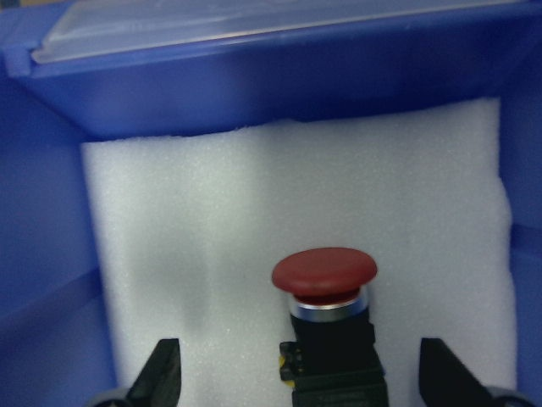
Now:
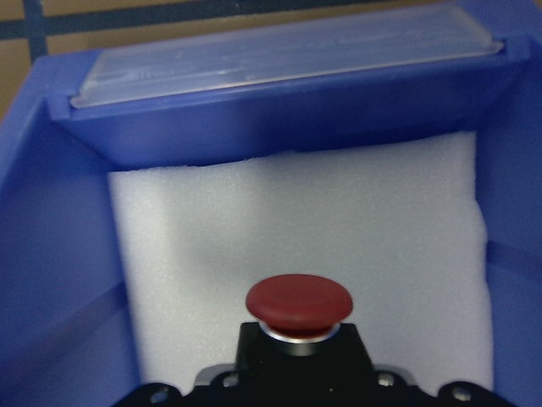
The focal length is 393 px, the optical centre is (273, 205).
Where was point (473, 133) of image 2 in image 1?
[497, 99]
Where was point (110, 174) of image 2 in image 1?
[83, 145]
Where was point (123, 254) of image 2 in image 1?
[98, 237]
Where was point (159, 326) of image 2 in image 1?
[139, 319]
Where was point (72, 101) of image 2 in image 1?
[34, 55]
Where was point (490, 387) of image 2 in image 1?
[514, 391]
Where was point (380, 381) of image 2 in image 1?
on the gripper
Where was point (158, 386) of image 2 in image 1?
on the gripper
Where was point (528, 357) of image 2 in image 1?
out of view
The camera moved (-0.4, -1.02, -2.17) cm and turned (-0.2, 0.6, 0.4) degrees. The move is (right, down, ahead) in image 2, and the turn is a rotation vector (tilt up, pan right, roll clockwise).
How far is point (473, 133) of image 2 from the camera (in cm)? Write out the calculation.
Match in image 1: (497, 99)
Lens distortion: small
With the camera's turn undone = (497, 99) rotated by (0.2, -0.6, -0.4) degrees = (491, 97)
Disparity in y = 97 - 133 = -36 px
Pixels from centre = 97 - 205 = -108 px
Depth = (focal length * move down - pixels from centre * move ahead) / disparity = (393 * (-1.02) - (-108) * (-2.17)) / (-36) = (-400.86 - 234.36) / (-36) = -635.22 / (-36) = 17.6 cm
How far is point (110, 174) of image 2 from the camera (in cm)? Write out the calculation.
Match in image 1: (83, 145)
Lens distortion: small
With the camera's turn undone = (83, 145) rotated by (0.2, -0.6, -0.4) degrees = (77, 145)
Disparity in x = 77 - 110 = -33 px
Pixels from centre = 77 - 273 = -196 px
Depth = (focal length * move right - pixels from centre * move ahead) / disparity = (393 * (-0.4) - (-196) * (-2.17)) / (-33) = (-157.2 - 425.32) / (-33) = -582.52 / (-33) = 17.7 cm
